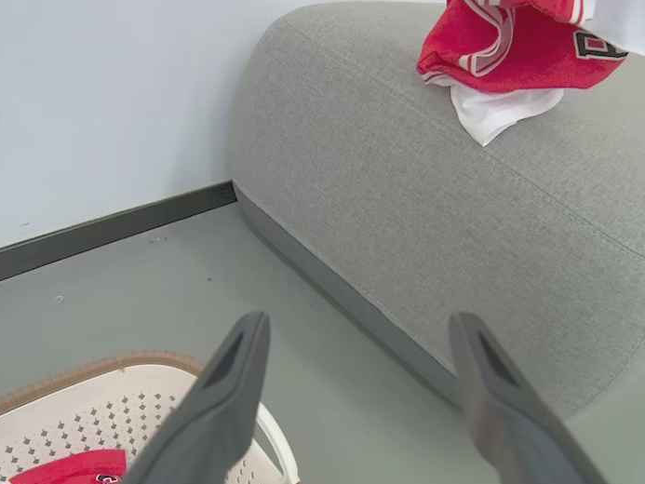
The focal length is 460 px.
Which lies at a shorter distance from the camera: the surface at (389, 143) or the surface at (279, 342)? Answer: the surface at (389, 143)
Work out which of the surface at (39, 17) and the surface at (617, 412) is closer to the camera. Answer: the surface at (39, 17)
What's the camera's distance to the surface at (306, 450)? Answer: around 51.7 cm
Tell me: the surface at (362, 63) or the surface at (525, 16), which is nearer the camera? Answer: the surface at (525, 16)
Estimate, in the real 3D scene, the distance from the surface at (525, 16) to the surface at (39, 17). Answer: around 43.9 cm
